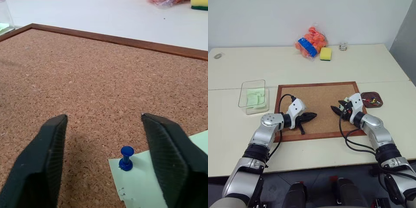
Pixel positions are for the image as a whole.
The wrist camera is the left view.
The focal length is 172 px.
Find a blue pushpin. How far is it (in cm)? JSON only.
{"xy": [126, 157], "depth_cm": 8.7}
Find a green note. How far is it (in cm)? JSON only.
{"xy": [142, 182], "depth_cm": 8.6}
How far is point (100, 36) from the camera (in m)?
0.236
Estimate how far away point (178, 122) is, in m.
0.113
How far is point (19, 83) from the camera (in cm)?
16.9
